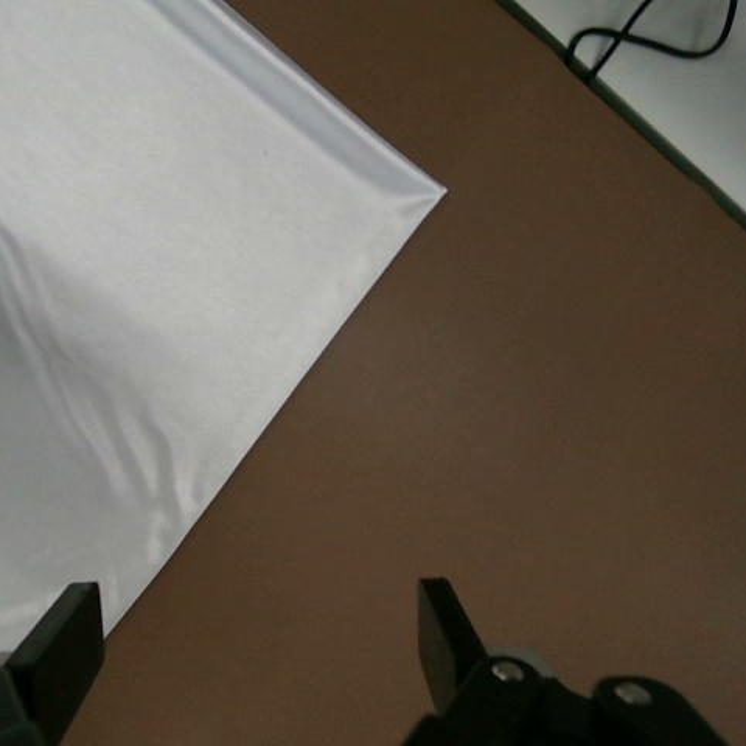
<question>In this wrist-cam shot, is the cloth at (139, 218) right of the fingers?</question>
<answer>No</answer>
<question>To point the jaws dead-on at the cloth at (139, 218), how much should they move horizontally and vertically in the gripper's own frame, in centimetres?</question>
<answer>left: 12.7; up: 15.4</answer>
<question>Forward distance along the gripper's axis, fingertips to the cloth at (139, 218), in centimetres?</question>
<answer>38.4</answer>
